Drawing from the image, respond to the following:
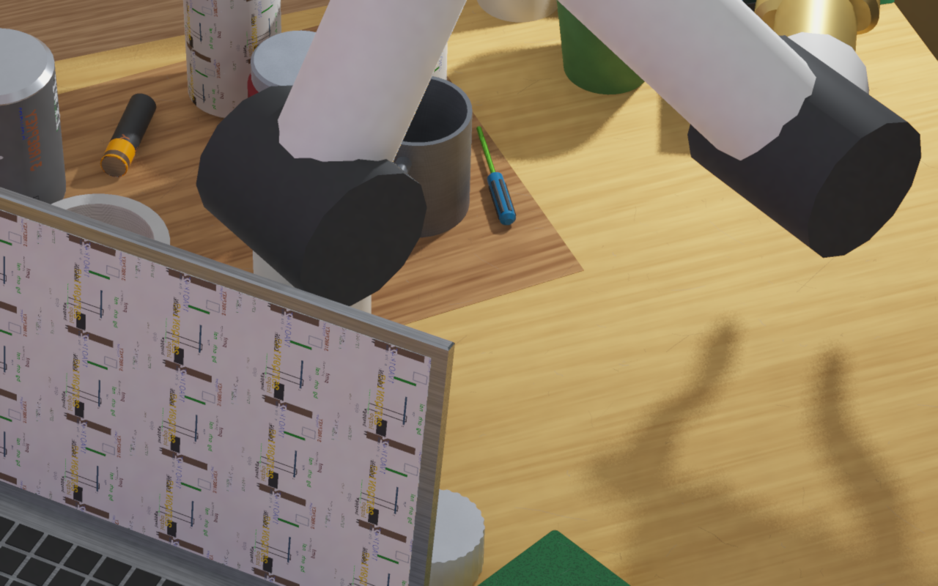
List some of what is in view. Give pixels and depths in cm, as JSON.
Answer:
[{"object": "battery", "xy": [128, 135], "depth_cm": 193.5}]

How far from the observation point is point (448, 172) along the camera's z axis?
1.867 meters

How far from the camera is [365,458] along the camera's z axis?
1582 millimetres

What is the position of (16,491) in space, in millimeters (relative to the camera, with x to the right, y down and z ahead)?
(-259, 114, 1709)

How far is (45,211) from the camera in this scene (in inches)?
62.56

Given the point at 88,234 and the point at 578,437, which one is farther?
the point at 578,437

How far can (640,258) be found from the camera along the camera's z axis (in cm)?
188.7

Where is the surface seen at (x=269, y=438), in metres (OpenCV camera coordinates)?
(-0.107, 0.078, 1.603)

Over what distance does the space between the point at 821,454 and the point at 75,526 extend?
1.444ft

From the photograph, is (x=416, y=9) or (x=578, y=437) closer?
(x=416, y=9)

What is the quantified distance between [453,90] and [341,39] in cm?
31.3

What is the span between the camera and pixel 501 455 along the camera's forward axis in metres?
1.761

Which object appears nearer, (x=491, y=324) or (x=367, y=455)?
(x=367, y=455)

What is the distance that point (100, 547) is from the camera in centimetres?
168.6

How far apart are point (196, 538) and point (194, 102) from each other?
0.408 meters

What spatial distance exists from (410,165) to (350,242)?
0.821ft

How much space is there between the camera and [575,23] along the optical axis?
1964 millimetres

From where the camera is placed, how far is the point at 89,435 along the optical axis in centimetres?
166.0
